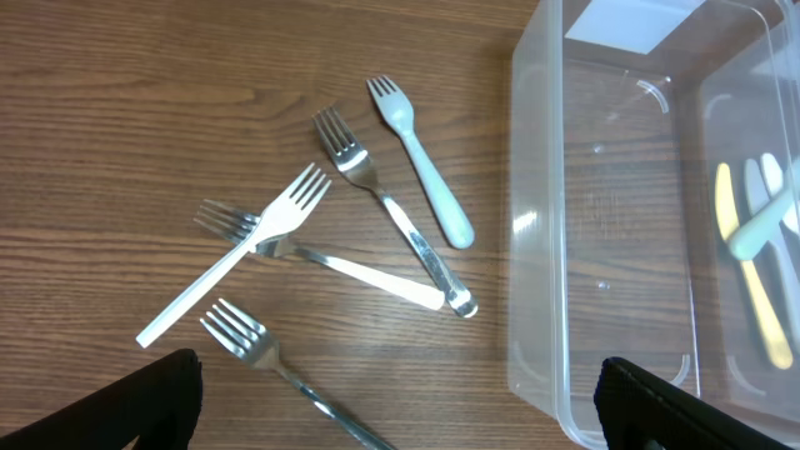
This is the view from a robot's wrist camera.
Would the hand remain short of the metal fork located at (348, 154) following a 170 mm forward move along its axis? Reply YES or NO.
YES.

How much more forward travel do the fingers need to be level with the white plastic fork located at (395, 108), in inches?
10.4 in.

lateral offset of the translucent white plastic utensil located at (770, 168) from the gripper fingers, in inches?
Right 11.2 in.

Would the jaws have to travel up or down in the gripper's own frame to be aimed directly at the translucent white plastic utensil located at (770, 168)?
Down.

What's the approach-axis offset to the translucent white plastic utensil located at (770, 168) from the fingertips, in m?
0.227 m.

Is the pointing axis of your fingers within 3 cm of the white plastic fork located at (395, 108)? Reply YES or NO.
YES.

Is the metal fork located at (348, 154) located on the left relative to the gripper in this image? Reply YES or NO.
YES.

